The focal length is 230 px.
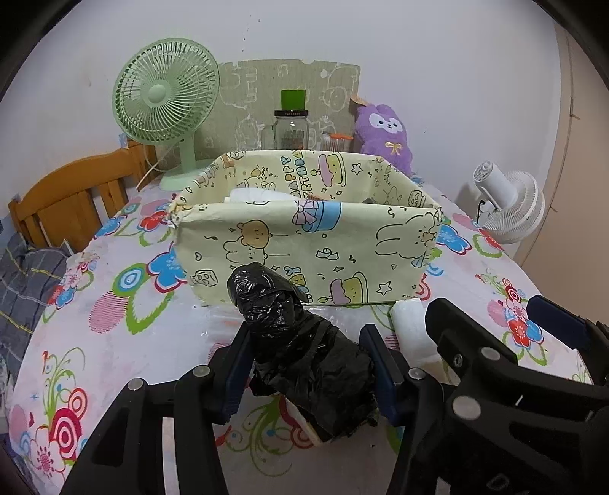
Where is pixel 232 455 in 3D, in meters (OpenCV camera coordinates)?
(-0.047, 0.118, 0.105)

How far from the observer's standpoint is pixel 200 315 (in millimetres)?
189

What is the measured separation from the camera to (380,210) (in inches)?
5.49

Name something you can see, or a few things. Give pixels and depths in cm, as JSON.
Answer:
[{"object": "yellow cartoon-print box", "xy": [305, 244], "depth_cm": 15.5}]

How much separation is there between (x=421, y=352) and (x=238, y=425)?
0.141 m

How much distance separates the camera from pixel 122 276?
0.219 meters

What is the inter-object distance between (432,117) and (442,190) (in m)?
0.271

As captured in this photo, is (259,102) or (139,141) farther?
(259,102)

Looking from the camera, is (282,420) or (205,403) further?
(282,420)

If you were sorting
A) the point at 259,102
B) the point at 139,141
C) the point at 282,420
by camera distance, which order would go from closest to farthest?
the point at 282,420 → the point at 139,141 → the point at 259,102

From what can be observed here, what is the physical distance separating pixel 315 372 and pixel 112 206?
2.621 feet

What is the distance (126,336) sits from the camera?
162 mm

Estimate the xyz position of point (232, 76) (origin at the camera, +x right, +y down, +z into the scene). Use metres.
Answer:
(-0.187, -0.475, 0.422)

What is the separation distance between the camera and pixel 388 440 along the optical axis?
0.115m

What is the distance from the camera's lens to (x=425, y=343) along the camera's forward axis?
0.521 feet

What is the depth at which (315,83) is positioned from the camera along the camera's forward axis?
1.524 feet

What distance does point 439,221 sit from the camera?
0.147 m

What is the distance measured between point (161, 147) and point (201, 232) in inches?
22.86
